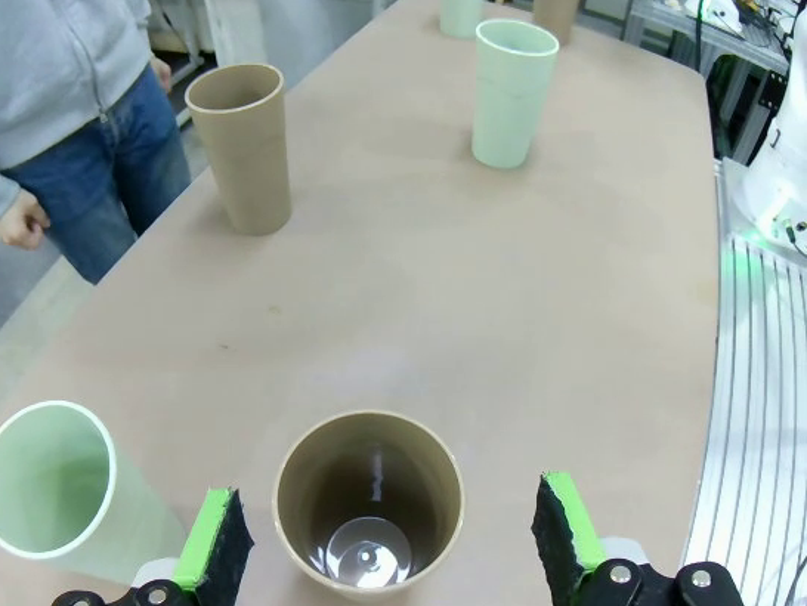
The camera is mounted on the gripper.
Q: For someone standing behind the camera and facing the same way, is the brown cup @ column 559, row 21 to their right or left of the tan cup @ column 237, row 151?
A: right
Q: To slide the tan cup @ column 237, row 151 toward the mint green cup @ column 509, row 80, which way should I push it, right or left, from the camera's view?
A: right
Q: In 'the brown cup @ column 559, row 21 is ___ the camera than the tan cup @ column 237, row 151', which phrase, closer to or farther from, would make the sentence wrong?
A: closer to
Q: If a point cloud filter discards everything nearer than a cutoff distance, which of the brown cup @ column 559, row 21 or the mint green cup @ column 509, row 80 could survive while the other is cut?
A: the brown cup
